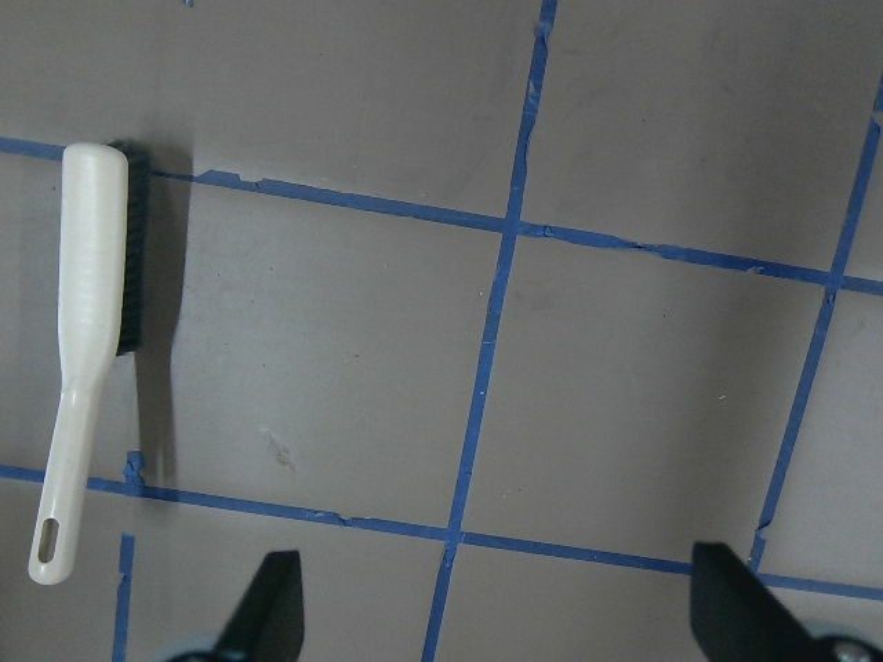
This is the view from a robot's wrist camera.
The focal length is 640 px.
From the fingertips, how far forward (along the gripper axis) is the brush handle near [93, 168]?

24.5 cm.

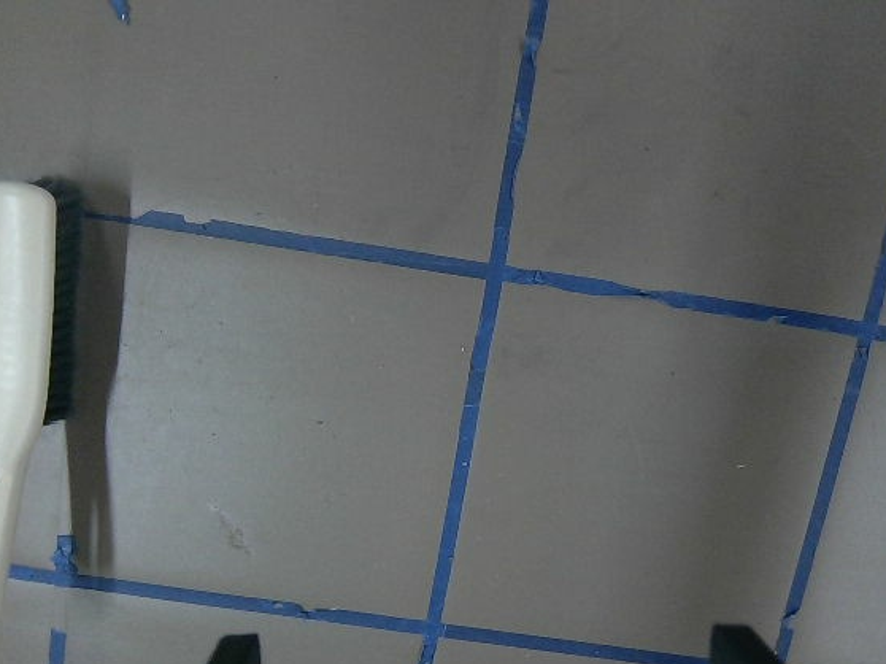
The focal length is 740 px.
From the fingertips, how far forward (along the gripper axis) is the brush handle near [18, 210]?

24.6 cm.

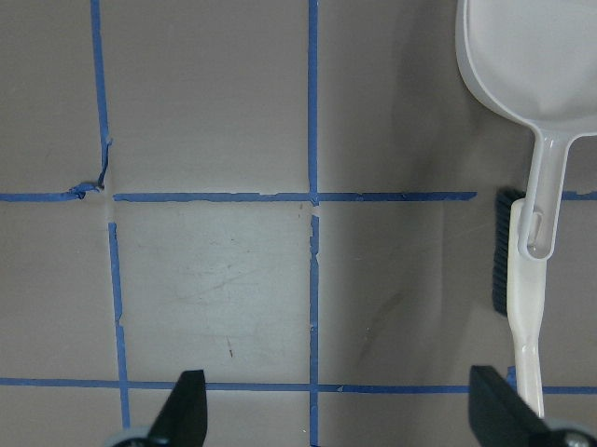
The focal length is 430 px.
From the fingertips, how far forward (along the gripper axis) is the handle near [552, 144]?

26.8 cm.

